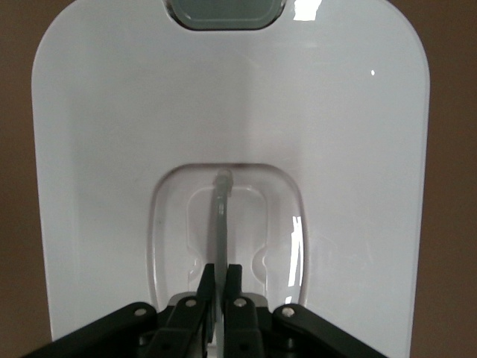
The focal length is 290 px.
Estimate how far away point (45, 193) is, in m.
0.177
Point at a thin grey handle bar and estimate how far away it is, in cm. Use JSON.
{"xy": [222, 209], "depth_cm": 17.2}
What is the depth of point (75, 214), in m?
0.178
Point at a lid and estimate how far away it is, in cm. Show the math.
Pixel: (112, 149)
Opposite edges: (36, 159), (423, 180)
Span in the image = sqrt((423 - 36)**2 + (180 - 159)**2) = 388 px
Physical span ~ 23.6 cm
Distance = focal length * physical span / span in the image = 290 * 23.6 / 388 = 17.6 cm
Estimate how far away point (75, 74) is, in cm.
16.7
